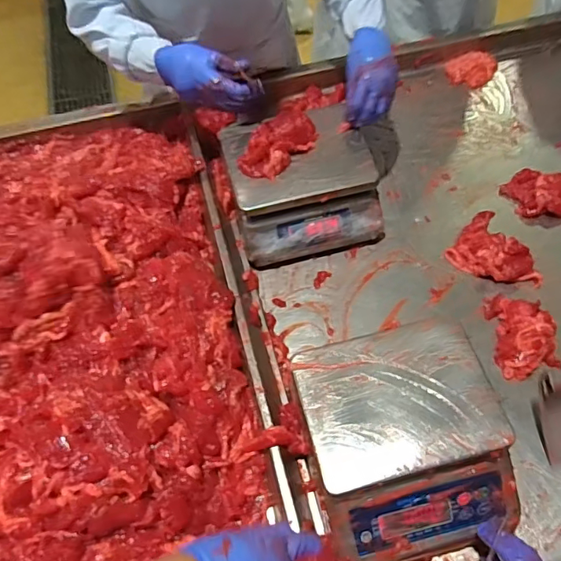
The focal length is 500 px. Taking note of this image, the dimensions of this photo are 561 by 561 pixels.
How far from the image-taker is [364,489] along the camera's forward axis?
51.7 centimetres

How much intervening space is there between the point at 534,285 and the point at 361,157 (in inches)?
13.45

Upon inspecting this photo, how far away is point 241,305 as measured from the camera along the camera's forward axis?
29.42 inches

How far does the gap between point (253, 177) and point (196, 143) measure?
198 mm

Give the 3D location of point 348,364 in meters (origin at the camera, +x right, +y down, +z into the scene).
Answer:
(0.086, 0.109, 0.599)

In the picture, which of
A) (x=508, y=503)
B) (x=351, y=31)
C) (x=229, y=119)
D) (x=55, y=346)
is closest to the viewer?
(x=508, y=503)

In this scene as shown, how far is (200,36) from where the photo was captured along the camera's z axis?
974 mm

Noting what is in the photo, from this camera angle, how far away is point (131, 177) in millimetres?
891

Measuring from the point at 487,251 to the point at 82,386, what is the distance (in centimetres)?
62.9

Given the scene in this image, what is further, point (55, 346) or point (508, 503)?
point (55, 346)

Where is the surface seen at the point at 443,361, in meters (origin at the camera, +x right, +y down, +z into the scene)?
(0.200, 0.103, 0.583)

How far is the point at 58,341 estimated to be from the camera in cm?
64.9

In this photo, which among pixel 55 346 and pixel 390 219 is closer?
pixel 55 346

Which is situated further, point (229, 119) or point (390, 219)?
point (229, 119)

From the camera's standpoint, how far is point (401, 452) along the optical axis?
0.53 metres

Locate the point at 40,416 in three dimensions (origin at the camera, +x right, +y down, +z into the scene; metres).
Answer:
(-0.282, 0.168, 0.593)

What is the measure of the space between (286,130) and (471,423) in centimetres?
52.6

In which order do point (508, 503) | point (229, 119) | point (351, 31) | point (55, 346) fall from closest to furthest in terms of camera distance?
point (508, 503)
point (55, 346)
point (351, 31)
point (229, 119)

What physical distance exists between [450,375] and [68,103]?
7.913 feet

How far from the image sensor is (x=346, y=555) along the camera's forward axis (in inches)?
20.78

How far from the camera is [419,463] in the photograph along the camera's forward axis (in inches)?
20.39

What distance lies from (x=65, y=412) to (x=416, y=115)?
0.82 m

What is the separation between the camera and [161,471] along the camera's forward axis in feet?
1.93
